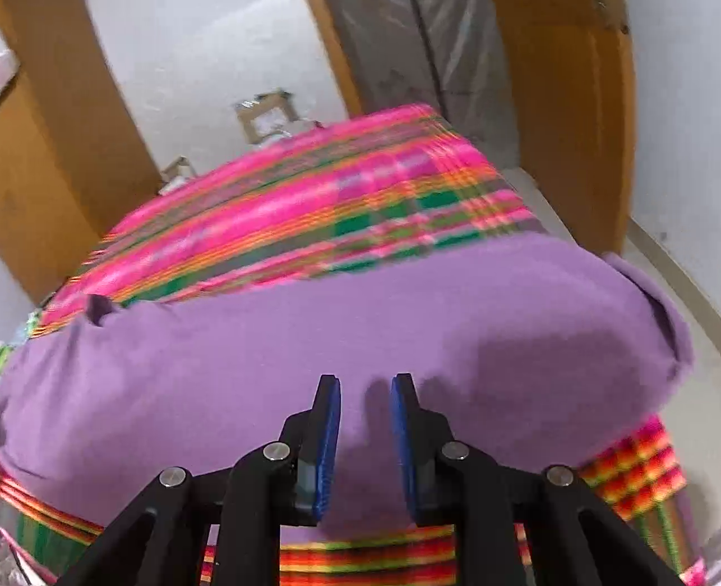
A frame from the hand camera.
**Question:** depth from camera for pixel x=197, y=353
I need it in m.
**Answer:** ~0.203 m

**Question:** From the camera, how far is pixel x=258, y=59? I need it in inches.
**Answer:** ~43.7 in

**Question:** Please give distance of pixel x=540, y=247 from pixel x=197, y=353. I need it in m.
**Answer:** ~0.223 m

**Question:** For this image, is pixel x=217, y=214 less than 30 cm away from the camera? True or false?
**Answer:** false

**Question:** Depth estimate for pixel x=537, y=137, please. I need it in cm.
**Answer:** ~130.8 cm

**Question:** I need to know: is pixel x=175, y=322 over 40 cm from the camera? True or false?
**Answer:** false

